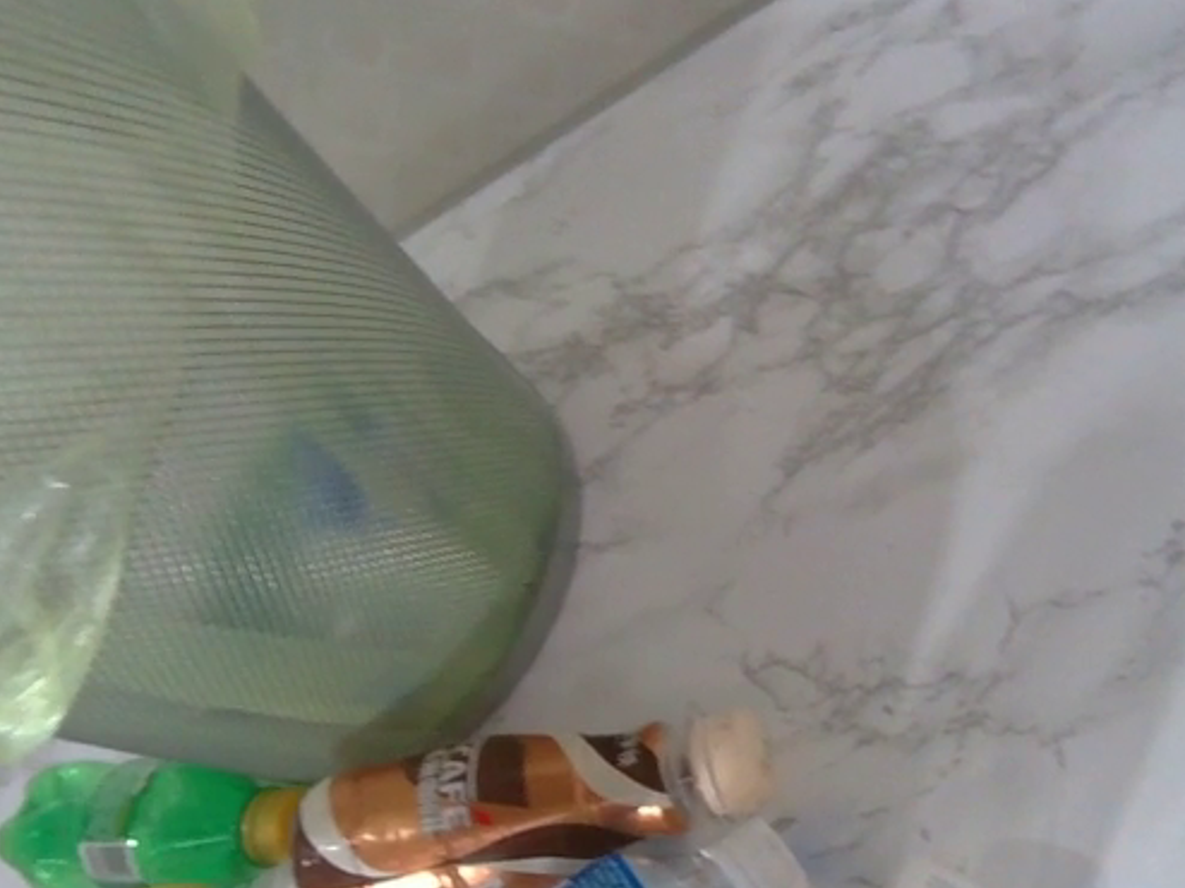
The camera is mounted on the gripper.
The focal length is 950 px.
Question: Pretend the robot grabs the white ribbed cap seen at <725, 745> and brings it to the green bottle seen at <97, 829>. Does the gripper carry it left or right in the frame?
Answer: left

Question: width of the white ribbed cap seen at <725, 745> less than 1.8in?
Answer: yes

